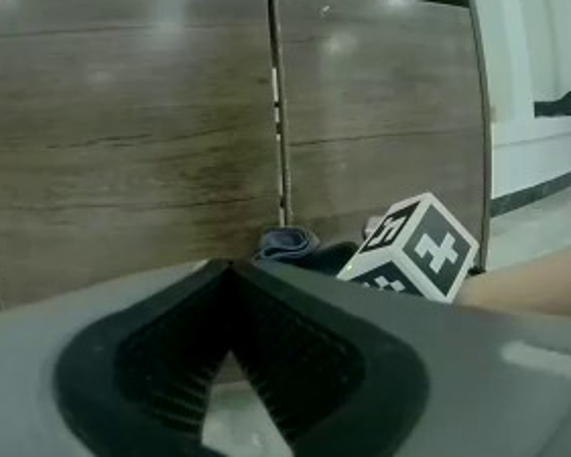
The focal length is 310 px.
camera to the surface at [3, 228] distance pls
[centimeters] 26.9 cm or so.
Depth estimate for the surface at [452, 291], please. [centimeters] Somewhere near 23.5 cm.
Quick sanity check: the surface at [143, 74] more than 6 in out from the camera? Yes
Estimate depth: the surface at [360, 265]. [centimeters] Roughly 24.8 cm.
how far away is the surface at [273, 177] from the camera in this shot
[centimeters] About 36.5 cm from the camera.
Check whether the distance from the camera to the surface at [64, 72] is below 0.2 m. No
